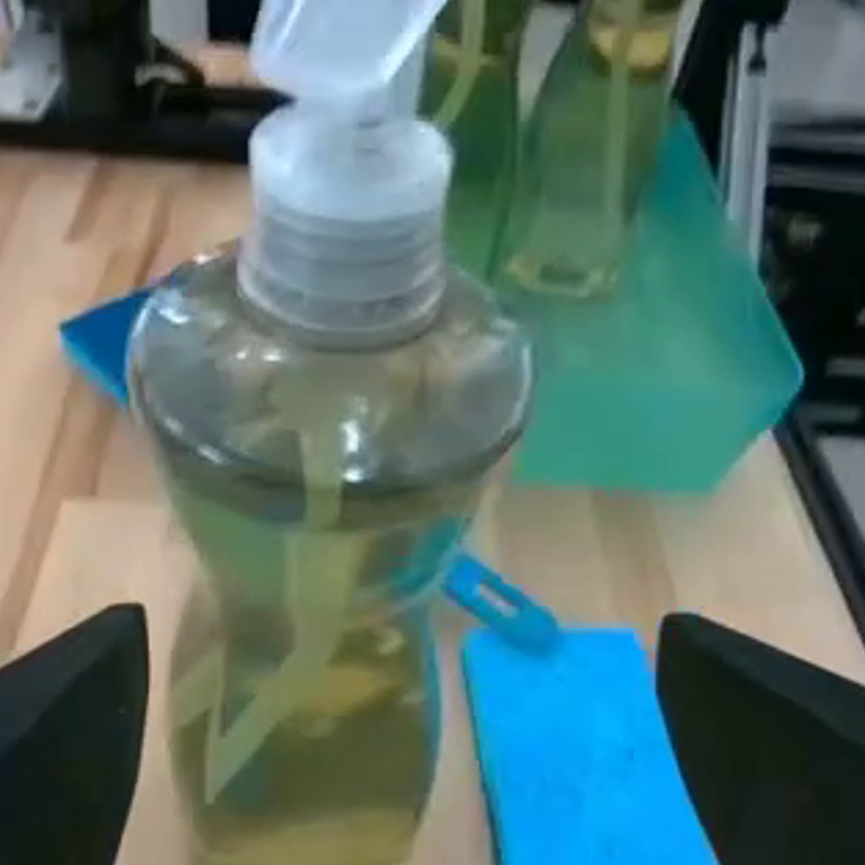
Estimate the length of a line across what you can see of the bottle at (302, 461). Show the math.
Actual size ≈ 4.8 cm
Edge pixels: (158, 461), (497, 461)
Size in the image = 497 - 158 = 339 px
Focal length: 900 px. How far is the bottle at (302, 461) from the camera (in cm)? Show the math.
Distance = focal length * actual size / size in the image = 900 * 4.8 / 339 = 12.7 cm
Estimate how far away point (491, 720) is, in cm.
29.2
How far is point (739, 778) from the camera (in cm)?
8.9
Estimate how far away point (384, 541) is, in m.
0.13
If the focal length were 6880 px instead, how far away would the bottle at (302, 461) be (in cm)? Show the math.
Distance = focal length * actual size / size in the image = 6880 * 4.8 / 339 = 97.4 cm
